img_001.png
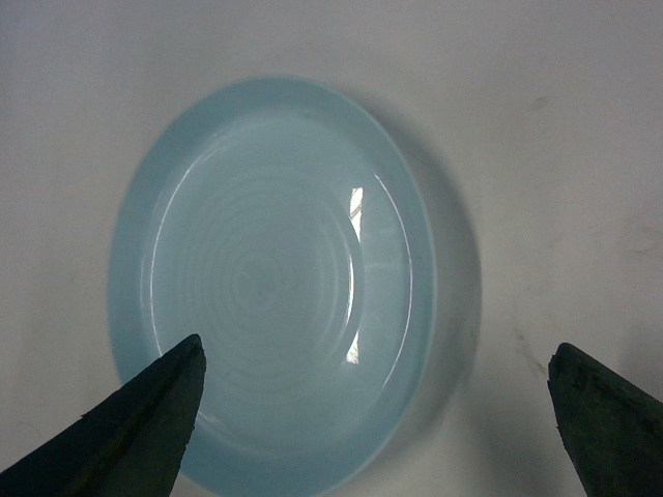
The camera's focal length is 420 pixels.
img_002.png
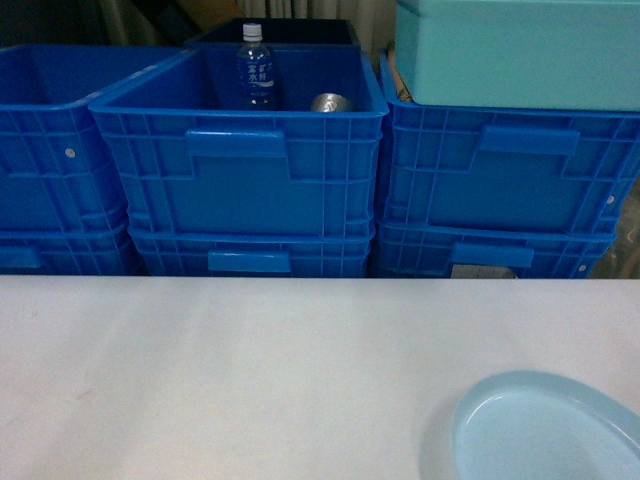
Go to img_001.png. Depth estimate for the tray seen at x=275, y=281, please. around 18.9 cm
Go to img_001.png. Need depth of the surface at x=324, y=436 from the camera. around 17.2 cm
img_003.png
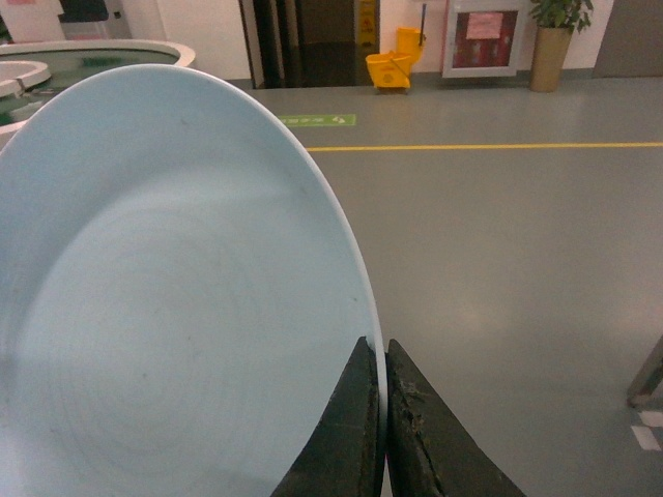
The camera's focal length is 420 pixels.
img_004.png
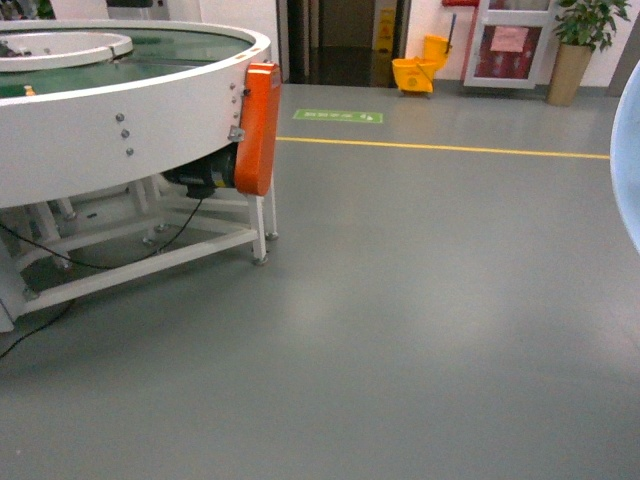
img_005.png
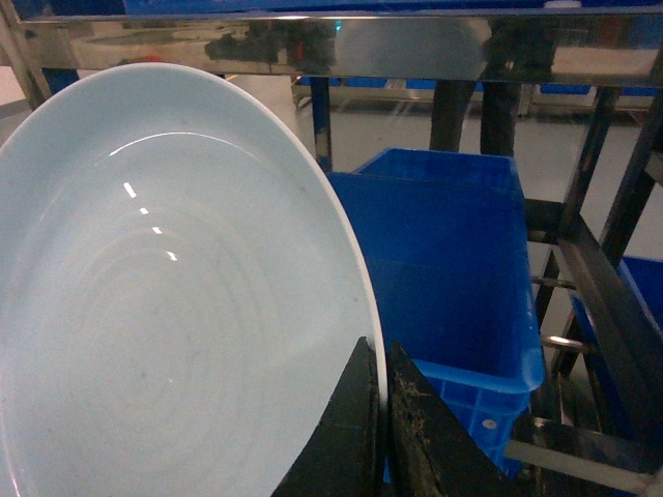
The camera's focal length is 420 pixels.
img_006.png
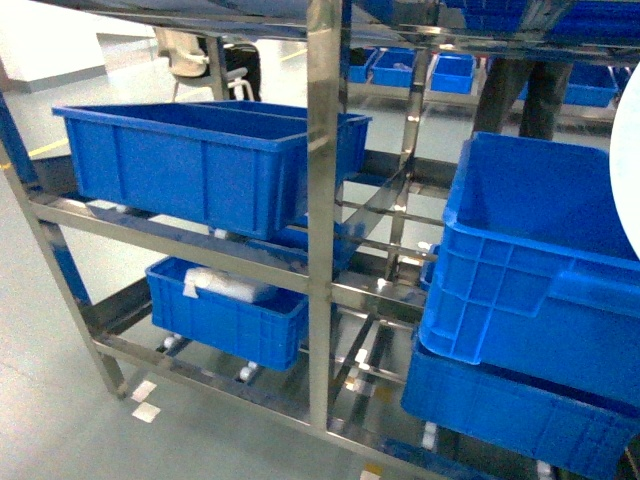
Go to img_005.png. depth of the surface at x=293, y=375 around 10.9 cm
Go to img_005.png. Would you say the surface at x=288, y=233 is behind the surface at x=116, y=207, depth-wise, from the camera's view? no
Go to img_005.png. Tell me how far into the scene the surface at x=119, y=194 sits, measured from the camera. around 14.2 cm
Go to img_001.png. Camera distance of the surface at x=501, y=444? around 14.2 cm
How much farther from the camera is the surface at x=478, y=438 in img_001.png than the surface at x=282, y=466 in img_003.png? 2.1 cm
